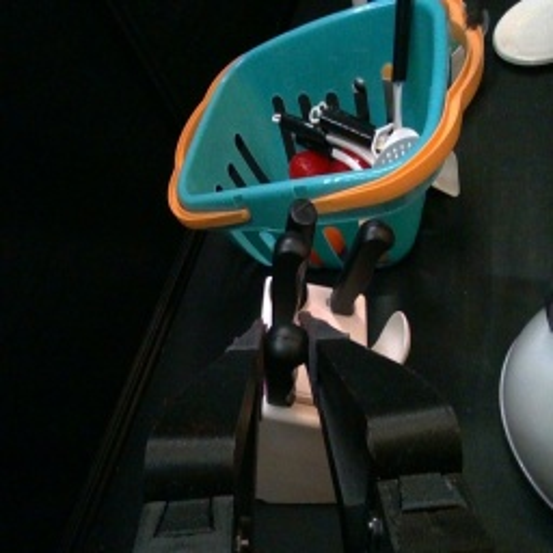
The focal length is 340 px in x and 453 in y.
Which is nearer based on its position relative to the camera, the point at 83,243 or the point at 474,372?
the point at 474,372

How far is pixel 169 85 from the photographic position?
420 mm

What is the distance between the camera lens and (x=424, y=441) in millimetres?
71

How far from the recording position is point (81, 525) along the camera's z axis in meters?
0.332

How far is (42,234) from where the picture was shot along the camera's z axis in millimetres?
310

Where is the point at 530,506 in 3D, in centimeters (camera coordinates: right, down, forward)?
(15.5, 10.5, 20.5)

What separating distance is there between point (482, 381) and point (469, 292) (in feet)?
0.183

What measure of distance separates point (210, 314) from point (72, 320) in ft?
0.452

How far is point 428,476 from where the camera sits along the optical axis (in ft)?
0.233

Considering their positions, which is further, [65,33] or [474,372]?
[65,33]

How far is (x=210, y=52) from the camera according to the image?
0.476m

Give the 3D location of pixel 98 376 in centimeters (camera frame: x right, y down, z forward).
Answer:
(-19.1, 7.9, 35.8)

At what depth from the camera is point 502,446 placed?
223 mm

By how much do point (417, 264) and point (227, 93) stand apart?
0.768 feet

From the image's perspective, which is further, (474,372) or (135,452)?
(135,452)

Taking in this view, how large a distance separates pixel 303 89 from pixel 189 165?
0.137m

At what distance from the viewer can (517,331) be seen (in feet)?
0.810
